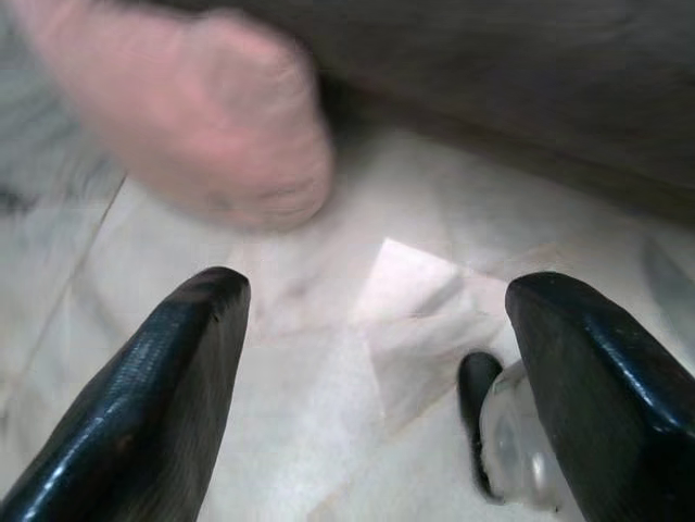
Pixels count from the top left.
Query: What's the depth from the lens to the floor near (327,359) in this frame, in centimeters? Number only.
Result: 64.1
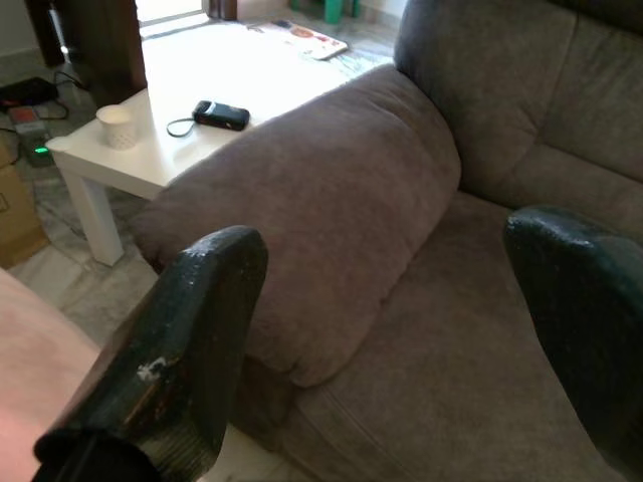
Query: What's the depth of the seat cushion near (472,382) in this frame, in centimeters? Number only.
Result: 44.9
